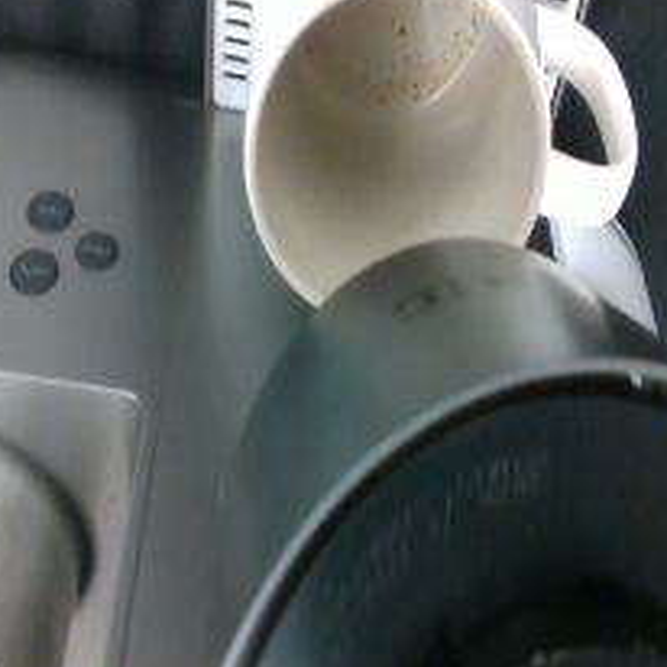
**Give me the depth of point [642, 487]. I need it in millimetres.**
Seen from the camera, point [642, 487] lies at a depth of 106 millimetres.

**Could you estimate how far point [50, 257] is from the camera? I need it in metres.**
Point [50, 257] sits 0.289 metres from the camera.

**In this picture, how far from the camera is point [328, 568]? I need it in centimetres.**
Point [328, 568] sits 10.2 centimetres from the camera.

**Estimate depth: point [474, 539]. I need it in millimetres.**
Point [474, 539] is at a depth of 105 millimetres.

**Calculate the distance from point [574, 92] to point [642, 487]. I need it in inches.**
The Euclidean distance from point [574, 92] to point [642, 487] measures 10.3 inches.

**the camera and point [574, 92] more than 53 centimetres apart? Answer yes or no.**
No

